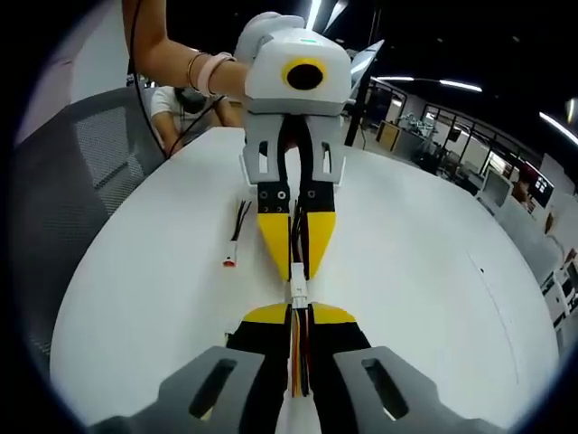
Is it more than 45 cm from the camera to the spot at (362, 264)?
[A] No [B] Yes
[A]
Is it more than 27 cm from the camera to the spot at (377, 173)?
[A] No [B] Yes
[B]
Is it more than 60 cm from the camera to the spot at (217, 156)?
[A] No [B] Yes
[A]
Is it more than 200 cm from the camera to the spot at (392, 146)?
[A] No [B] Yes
[B]
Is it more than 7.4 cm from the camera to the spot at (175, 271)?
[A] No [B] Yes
[B]
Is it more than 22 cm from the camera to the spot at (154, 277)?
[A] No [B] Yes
[A]
